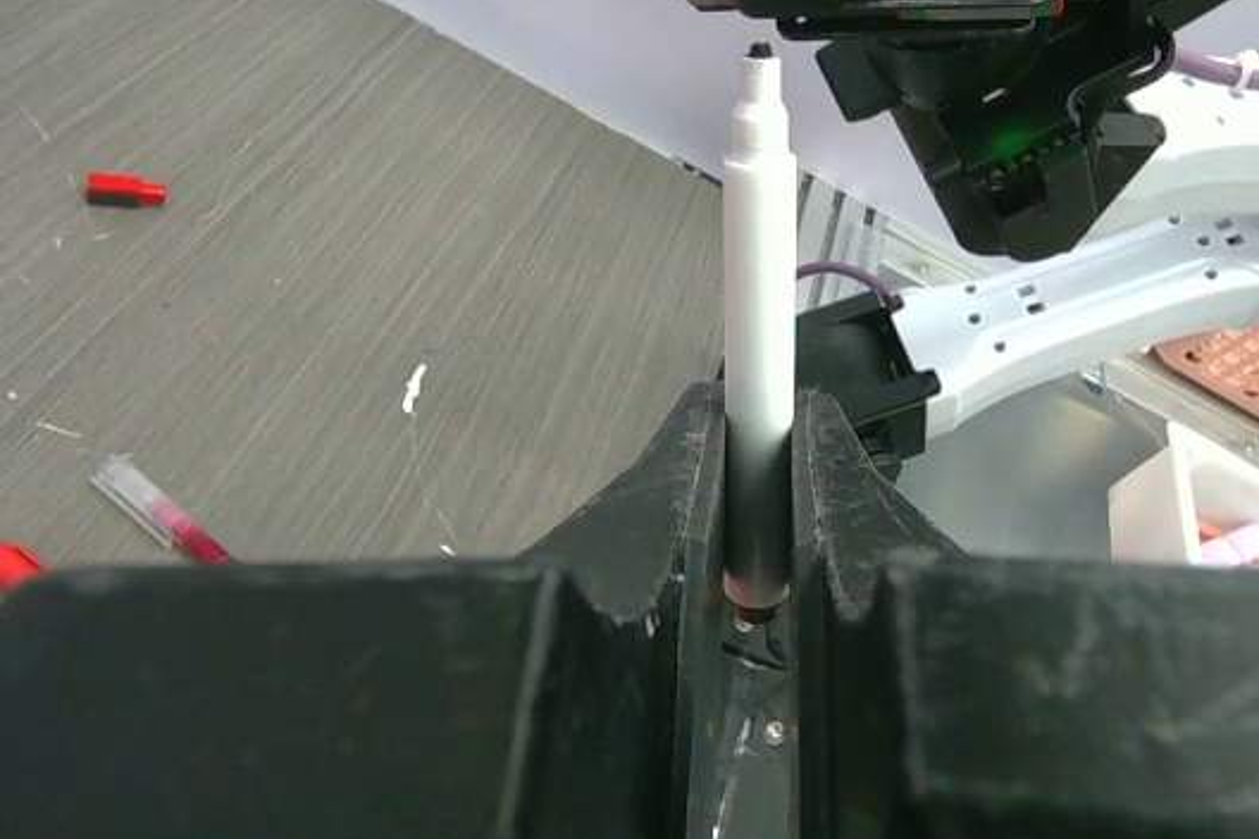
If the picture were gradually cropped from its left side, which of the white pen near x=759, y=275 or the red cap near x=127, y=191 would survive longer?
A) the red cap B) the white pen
B
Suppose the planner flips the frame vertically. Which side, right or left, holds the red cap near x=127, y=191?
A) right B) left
B
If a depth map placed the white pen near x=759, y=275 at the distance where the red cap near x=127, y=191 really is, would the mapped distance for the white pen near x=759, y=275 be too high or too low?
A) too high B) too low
A
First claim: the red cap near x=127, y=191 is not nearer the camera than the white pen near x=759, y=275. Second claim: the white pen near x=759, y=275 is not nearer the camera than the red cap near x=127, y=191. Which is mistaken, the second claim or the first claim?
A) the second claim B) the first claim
A
